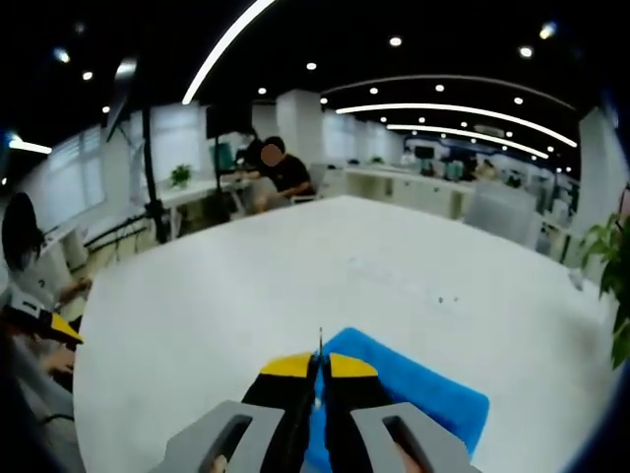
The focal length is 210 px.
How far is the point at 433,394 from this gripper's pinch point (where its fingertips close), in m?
0.125

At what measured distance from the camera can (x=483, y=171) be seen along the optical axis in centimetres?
318.2

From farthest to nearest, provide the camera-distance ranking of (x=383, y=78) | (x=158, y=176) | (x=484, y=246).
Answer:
(x=158, y=176) → (x=383, y=78) → (x=484, y=246)

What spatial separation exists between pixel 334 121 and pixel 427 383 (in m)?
5.207

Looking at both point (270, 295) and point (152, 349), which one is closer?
point (152, 349)

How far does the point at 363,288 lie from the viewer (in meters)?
0.350

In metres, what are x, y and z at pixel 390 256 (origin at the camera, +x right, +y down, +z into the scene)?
(0.163, 0.014, 0.451)

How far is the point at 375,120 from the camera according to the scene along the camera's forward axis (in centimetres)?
467.6

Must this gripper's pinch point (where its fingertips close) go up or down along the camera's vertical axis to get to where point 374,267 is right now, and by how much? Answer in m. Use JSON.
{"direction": "up", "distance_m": 0.028}

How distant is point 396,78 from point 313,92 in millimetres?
1495

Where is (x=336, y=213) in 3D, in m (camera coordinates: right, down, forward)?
(0.068, -0.138, 0.766)

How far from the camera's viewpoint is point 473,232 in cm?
61.2

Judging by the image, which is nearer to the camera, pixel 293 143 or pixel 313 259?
pixel 313 259

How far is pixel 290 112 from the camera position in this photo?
3.047 metres

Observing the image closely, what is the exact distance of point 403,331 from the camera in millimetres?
255

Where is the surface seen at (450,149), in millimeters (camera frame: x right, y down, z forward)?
(3065, -2347, 3711)

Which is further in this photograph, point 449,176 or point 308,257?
point 449,176

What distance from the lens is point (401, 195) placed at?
7.629ft

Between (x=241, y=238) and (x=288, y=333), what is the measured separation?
372 mm

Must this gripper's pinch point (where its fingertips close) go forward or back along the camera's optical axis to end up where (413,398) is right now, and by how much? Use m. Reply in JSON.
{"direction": "forward", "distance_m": 0.026}

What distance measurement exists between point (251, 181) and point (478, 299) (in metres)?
2.266

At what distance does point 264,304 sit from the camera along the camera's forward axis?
315 millimetres

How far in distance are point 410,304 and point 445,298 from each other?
0.073m

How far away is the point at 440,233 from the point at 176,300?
0.723 meters

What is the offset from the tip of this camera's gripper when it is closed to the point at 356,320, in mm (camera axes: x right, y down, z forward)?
(51, 37, 156)

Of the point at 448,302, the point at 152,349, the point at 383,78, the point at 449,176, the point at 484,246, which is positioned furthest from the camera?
the point at 449,176

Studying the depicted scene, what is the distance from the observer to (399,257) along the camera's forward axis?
17.60 inches
